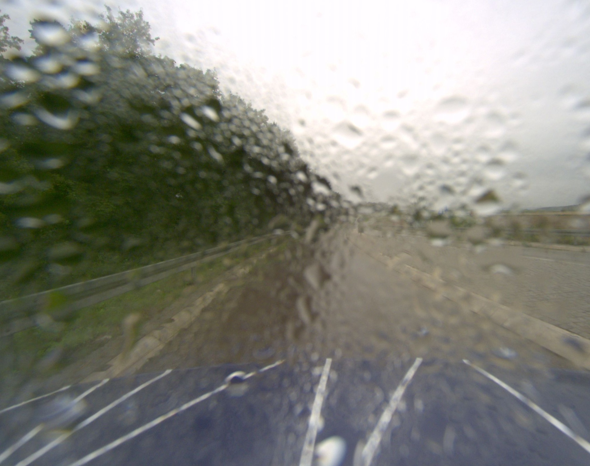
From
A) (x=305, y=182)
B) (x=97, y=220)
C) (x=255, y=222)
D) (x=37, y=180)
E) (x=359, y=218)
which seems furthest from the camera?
(x=305, y=182)

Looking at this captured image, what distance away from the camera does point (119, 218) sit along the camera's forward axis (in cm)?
1147

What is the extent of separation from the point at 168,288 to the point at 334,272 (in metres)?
4.56

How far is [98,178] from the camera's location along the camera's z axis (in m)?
12.2

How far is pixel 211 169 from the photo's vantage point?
53.4 feet

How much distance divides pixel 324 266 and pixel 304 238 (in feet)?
48.4

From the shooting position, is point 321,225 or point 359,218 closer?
point 359,218

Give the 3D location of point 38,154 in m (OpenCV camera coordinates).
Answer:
(-8.43, -2.63, 10.09)

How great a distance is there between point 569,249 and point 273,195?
83.8 feet

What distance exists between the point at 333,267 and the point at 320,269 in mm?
483

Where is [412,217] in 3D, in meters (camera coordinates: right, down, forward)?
(17.50, -2.24, 37.50)

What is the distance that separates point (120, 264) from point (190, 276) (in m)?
5.93

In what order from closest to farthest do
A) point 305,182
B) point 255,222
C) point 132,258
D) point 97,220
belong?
point 97,220, point 132,258, point 255,222, point 305,182

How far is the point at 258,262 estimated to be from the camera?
33.7ft

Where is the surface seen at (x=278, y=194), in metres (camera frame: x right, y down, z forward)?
(-1.67, -4.52, 31.52)

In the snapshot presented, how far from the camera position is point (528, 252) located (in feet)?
38.5

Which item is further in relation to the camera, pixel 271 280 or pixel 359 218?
pixel 359 218

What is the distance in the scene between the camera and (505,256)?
7896 mm

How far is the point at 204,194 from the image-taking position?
16923mm

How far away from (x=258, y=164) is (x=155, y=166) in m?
12.1

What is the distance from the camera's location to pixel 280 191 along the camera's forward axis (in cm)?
3438

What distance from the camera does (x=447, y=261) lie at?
25.7 feet
